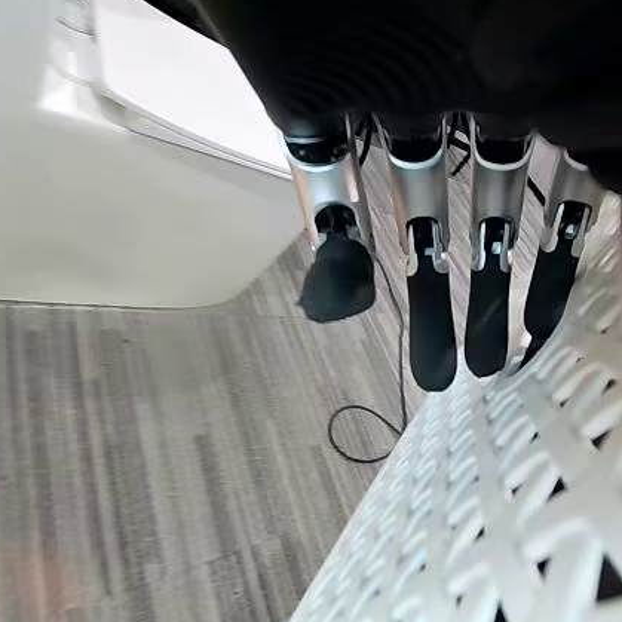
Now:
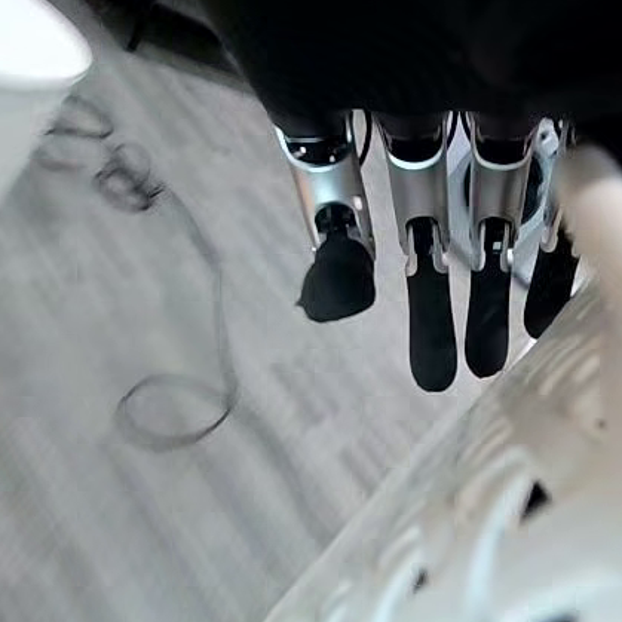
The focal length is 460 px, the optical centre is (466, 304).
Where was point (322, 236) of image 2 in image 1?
on the gripper
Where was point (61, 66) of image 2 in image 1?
hidden
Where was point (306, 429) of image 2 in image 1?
hidden
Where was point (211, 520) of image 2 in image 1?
hidden
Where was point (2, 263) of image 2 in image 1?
[261, 297]
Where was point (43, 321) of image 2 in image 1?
[283, 347]
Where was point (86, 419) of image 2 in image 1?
[304, 433]
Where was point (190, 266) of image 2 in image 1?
[382, 315]
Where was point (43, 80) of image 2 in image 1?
hidden
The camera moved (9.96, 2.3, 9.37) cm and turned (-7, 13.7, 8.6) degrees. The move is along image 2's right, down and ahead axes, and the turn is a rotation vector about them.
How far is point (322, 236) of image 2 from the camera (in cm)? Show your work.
Match in image 1: it moves with the camera, so can't triangulate
Depth ≈ 11.1 cm
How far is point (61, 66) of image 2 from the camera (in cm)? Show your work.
Match in image 1: hidden, so can't triangulate
Depth ≈ 61.4 cm
